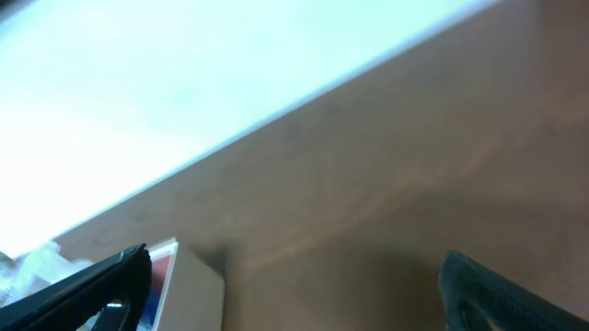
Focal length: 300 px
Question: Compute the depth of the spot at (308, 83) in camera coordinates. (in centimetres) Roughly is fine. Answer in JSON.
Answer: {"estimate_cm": 59}

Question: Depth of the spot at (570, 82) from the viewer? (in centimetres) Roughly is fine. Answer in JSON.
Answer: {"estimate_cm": 35}

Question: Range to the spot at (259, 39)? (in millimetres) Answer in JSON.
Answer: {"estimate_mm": 530}

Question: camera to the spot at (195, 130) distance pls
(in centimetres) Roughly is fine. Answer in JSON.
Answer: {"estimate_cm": 60}

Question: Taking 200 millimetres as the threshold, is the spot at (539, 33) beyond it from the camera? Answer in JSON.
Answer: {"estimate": true}

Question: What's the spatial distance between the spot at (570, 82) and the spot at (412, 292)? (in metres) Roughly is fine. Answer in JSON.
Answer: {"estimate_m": 0.32}

